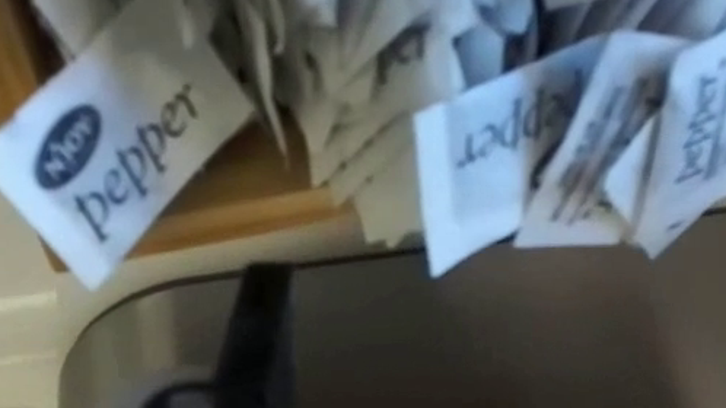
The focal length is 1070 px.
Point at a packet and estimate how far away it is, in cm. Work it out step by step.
Position in the image: (118, 128)
Edge pixels: (31, 223), (213, 51)
Apparent span = sqrt((213 - 31)^2 + (223 - 51)^2) = 250 px
Real span: about 3.6 cm
Distance = focal length * real span / apparent span = 1070 * 3.6 / 250 = 15.4 cm
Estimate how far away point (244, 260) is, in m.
0.268
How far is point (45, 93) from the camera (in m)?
0.138
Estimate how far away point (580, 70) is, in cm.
16.0
